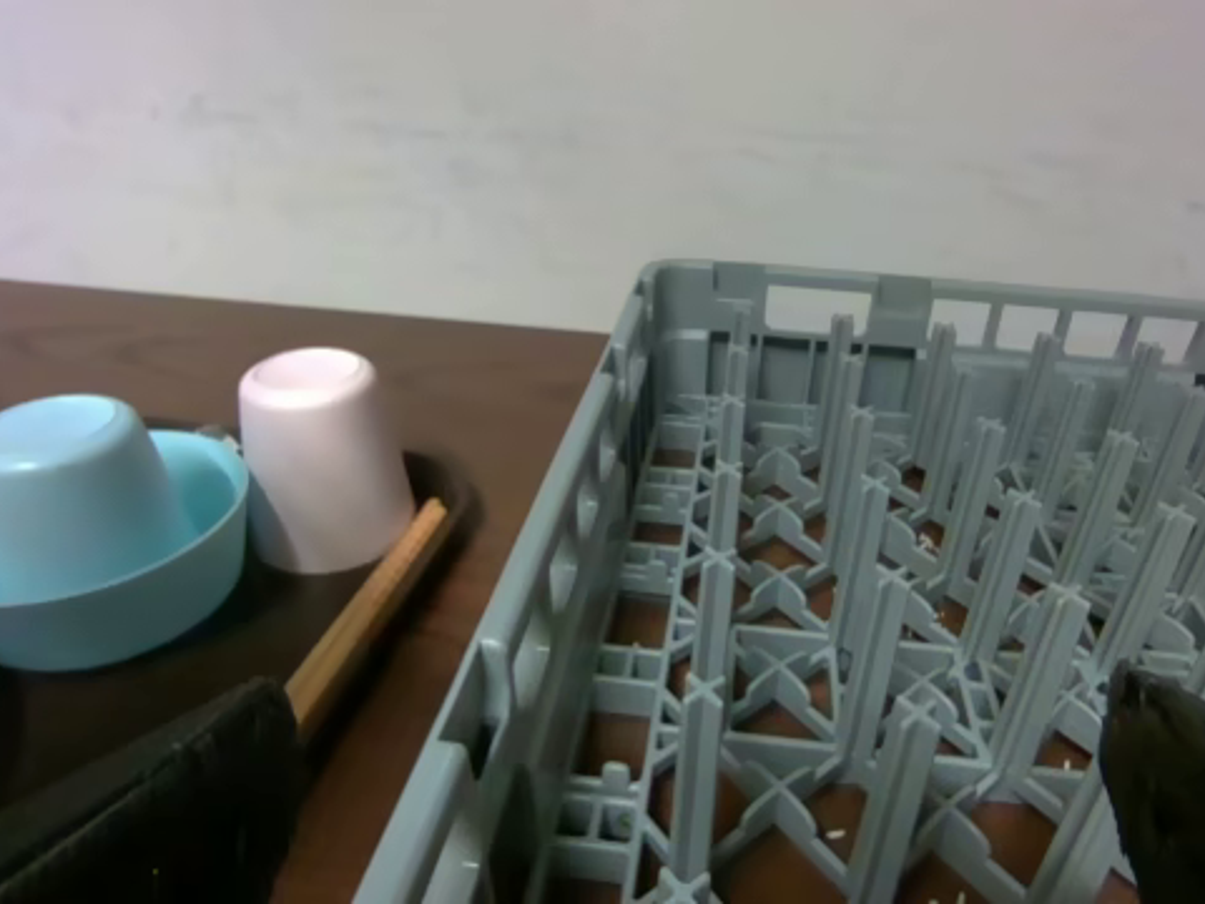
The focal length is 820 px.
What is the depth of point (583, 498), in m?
0.292
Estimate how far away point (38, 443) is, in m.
0.284
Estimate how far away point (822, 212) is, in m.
0.556
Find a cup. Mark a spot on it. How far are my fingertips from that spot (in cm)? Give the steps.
Where the fingertips would meet: pixel (681, 747), depth ≈ 9.5 cm
Cup: pixel (330, 490), depth ≈ 34.4 cm
Forward = object depth − fingertip depth = 34.4 − 9.5 = 24.9 cm
Right of the fingertips ≈ -14.9 cm
Down from the fingertips ≈ -1.7 cm
Distance = √(forward² + right² + down²) = √(24.9² + (-14.9)² + (-1.7)²) = 29.1 cm
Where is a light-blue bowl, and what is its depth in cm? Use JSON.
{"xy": [91, 629], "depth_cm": 28.9}
